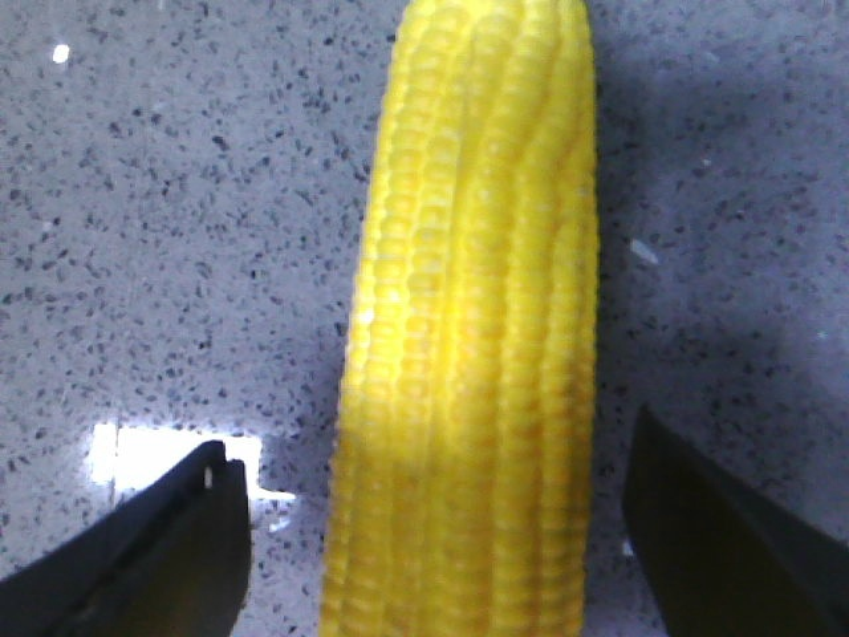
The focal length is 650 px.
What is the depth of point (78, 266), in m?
0.165
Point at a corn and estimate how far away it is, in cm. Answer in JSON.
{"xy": [460, 503], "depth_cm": 11.3}
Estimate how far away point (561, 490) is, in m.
0.118
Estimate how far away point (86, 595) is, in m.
0.070
